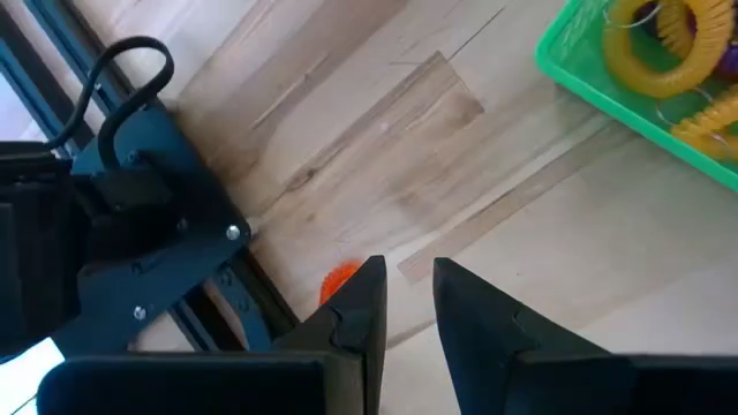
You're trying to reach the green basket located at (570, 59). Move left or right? right
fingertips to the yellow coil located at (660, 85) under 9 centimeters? no
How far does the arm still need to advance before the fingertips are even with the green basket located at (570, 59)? 10.7 centimeters
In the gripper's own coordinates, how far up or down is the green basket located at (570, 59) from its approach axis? up 6.3 centimeters
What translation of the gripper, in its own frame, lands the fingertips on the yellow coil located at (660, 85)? right 11.9 centimeters / up 5.1 centimeters / forward 7.8 centimeters
